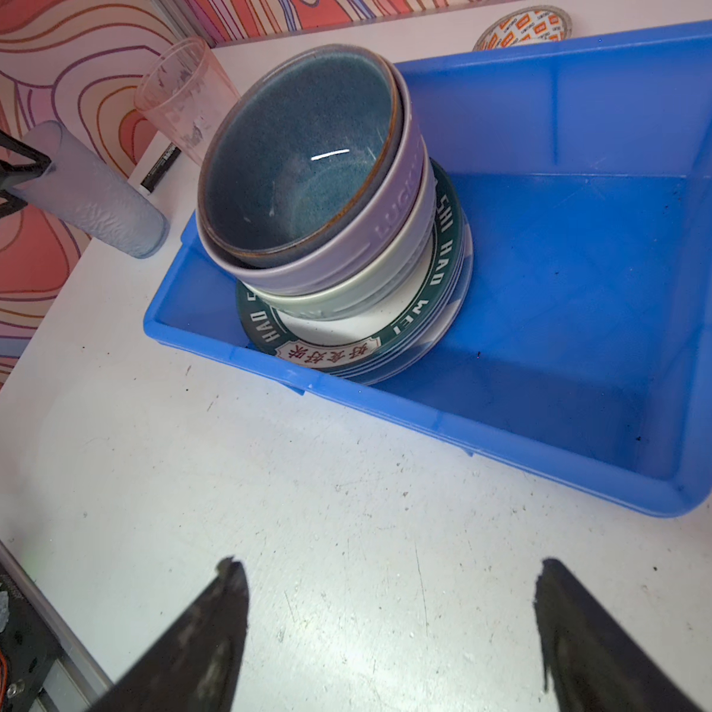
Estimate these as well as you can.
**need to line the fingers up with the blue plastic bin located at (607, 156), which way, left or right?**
right

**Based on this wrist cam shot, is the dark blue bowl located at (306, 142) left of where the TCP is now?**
yep

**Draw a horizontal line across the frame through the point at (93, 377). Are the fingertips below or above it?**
below

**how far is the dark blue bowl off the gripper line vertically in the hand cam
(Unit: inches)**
3.4 up

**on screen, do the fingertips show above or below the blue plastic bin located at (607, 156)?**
below

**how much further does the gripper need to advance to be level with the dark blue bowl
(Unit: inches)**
10.5

